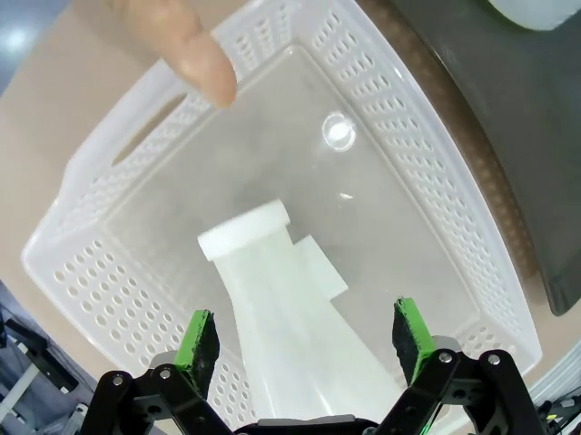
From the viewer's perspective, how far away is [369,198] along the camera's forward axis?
0.689 ft

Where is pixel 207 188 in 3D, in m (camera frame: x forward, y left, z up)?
(0.203, 0.052, 0.021)

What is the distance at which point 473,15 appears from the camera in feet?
0.563

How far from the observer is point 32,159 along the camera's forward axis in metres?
0.189

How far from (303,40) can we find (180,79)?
89mm

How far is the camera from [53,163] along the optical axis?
0.630ft

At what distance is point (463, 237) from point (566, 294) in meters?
0.180

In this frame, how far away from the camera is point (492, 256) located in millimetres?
158

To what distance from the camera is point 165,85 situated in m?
0.117

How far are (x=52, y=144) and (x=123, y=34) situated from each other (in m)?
0.092

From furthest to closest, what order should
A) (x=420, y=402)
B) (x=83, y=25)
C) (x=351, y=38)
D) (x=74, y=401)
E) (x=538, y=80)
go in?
(x=74, y=401) > (x=538, y=80) > (x=83, y=25) > (x=351, y=38) > (x=420, y=402)

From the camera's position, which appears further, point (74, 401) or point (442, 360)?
point (74, 401)

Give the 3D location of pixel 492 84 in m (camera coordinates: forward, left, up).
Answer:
(0.187, -0.143, 0.097)

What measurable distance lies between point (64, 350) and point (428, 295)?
0.327 meters

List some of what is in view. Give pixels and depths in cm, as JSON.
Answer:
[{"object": "frosted flask", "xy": [292, 313], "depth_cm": 17.0}]

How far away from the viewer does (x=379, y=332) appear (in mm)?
245

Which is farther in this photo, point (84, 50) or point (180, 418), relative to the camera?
point (84, 50)

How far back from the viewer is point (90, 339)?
0.150m
